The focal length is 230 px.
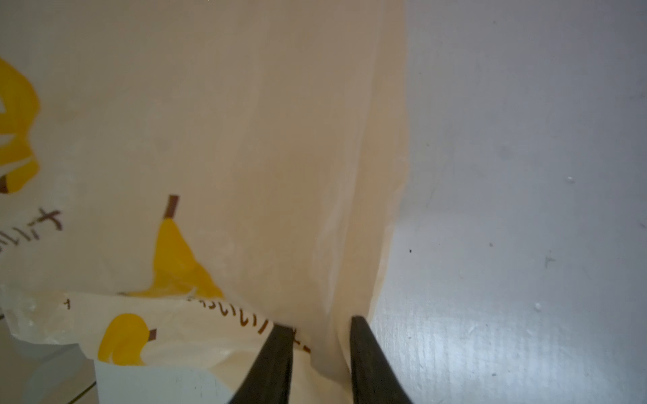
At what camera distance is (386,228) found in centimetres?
14.7

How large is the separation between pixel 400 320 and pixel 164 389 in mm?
261

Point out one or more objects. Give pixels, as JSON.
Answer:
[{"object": "crinkly cream banana-print plastic bag", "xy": [245, 140]}]

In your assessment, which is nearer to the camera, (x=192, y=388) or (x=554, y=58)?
(x=554, y=58)

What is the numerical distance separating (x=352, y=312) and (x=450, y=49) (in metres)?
0.168

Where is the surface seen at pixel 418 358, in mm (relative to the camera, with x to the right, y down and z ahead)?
(67, 102, 157)

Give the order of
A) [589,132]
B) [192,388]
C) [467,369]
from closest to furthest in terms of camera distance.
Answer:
[589,132], [467,369], [192,388]

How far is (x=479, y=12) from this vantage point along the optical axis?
0.134 m

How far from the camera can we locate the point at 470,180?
0.140 meters

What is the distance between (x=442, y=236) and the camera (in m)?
0.147

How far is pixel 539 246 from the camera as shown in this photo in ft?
0.432

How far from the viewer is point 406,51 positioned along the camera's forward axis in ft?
0.482

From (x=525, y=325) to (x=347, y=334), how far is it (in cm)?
12.3

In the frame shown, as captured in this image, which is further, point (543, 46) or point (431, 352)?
point (431, 352)

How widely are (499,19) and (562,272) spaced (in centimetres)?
14.2

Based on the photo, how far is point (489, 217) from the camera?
0.138 meters

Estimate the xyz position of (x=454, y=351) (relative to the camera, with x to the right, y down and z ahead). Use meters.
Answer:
(0.087, 0.093, 0.149)

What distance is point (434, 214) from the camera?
0.485 ft
